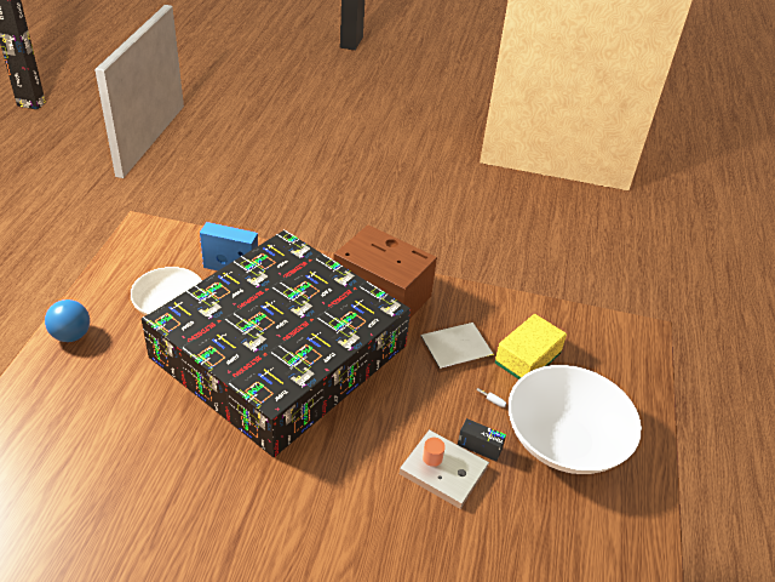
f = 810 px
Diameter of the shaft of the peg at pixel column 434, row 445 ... 2.5 centimeters
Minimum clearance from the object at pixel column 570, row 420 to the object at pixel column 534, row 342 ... 1.8 centimeters
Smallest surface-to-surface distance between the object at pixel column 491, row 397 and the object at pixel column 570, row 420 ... 2.4 centimeters
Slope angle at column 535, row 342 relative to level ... 0 deg
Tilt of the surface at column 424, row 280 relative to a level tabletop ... 89 deg
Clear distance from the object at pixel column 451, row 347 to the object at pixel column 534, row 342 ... 0.6 centimeters
